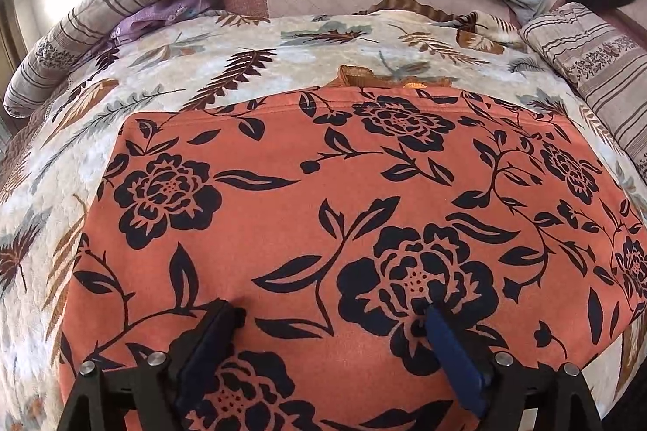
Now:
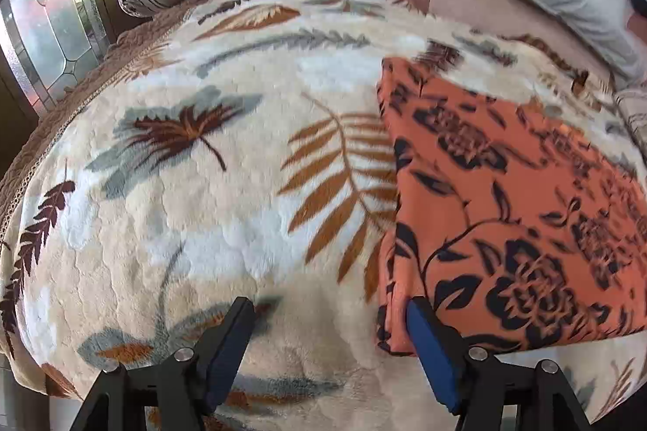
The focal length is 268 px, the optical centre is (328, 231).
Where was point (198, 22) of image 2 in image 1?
[52, 119]
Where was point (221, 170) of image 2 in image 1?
[25, 292]
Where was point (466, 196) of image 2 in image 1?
[130, 286]
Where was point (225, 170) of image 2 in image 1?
[26, 292]
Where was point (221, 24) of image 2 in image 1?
[63, 119]
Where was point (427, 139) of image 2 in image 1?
[112, 220]
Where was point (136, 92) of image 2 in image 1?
[3, 218]
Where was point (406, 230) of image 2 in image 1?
[64, 338]
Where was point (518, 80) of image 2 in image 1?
[354, 52]
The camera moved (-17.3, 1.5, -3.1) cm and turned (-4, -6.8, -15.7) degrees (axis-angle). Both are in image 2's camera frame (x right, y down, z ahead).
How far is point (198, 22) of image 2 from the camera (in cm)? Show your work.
In image 1: (52, 119)
Lens distortion: too large to triangulate
Estimated depth ≈ 31.7 cm
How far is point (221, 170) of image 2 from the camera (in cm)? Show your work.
In image 1: (25, 292)
Lens distortion: too large to triangulate
Estimated depth ≈ 16.6 cm
